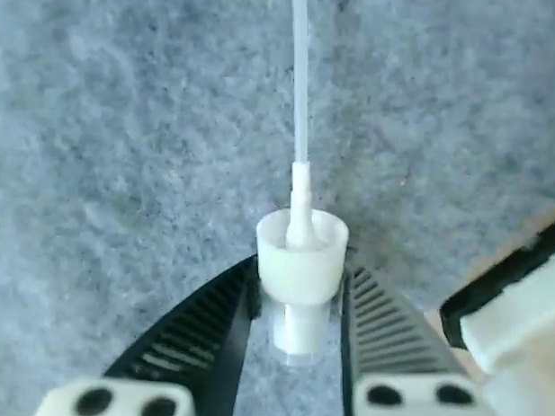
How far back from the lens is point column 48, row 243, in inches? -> It's 4.9 in away.
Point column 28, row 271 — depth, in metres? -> Estimated at 0.130 m.
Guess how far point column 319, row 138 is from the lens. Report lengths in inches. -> Maybe 4.2 in.
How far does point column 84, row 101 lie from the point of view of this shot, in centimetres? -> 10.5 cm from the camera.
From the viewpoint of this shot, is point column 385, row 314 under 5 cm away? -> no
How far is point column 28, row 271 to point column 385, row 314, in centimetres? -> Roughly 11.0 cm.
